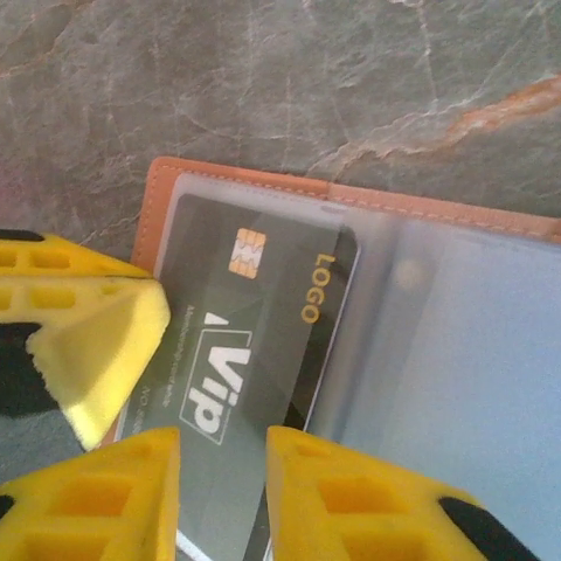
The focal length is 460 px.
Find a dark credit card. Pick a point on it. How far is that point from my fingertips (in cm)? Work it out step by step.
Where the fingertips would meet: pixel (225, 448), depth ~ 9.3 cm
Dark credit card: pixel (254, 279), depth ~ 11.7 cm
Ahead = object depth - fingertip depth = 11.7 - 9.3 = 2.4 cm
Right of the fingertips ~ 0.8 cm
Down from the fingertips ~ -3.4 cm
Straight-line distance = sqrt(ahead**2 + right**2 + down**2) = sqrt(2.4**2 + 0.8**2 + (-3.4)**2) = 4.2 cm
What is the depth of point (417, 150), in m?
0.095
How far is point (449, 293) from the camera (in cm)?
9.0
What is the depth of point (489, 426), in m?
0.086
